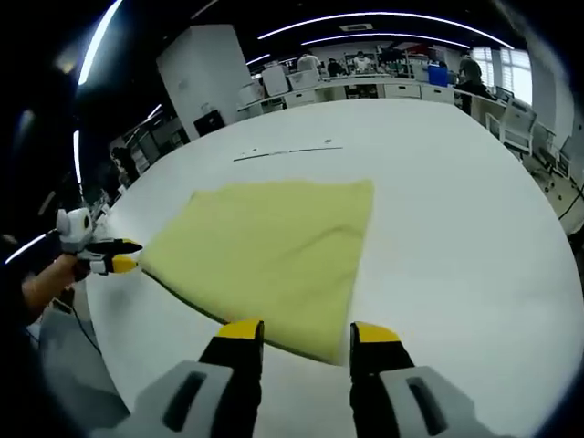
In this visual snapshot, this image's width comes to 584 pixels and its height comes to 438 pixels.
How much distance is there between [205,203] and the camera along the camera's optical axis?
13.10 inches

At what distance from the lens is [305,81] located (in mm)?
1704

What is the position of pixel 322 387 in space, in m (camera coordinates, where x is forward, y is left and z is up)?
(0.106, -0.015, -0.112)

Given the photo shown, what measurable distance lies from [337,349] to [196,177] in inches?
21.72

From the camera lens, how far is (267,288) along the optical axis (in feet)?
0.580

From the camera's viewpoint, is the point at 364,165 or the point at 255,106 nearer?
the point at 364,165

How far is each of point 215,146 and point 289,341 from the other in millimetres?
805

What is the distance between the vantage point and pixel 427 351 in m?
0.101

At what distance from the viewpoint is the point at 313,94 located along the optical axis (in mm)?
1757

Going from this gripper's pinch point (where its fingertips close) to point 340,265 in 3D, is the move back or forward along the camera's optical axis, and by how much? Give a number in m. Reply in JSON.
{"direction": "forward", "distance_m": 0.045}

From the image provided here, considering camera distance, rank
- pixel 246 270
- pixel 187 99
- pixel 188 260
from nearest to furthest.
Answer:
1. pixel 246 270
2. pixel 188 260
3. pixel 187 99

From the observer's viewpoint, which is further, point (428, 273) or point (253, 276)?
point (253, 276)

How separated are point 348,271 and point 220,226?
192 millimetres

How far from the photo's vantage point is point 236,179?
1.234ft

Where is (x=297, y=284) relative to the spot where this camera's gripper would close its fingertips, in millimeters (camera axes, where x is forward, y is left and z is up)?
(45, 16, 9)

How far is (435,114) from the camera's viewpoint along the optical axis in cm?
43.1

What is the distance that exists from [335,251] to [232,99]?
121.25 inches

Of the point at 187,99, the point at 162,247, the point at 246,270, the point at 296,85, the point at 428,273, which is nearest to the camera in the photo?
the point at 428,273

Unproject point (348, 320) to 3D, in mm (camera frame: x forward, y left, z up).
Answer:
(139, -36, -69)

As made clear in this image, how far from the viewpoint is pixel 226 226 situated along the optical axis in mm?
259

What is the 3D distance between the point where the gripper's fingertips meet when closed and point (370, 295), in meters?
0.050

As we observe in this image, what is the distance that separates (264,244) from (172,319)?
15.0cm

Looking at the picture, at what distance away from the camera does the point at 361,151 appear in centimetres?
32.2

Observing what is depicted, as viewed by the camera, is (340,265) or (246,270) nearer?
(340,265)

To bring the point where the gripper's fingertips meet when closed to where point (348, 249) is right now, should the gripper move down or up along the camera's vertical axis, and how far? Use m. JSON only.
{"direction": "up", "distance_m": 0.040}

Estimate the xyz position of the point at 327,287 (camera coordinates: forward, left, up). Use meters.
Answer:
(0.162, -0.022, -0.047)

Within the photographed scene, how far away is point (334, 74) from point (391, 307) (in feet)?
19.282
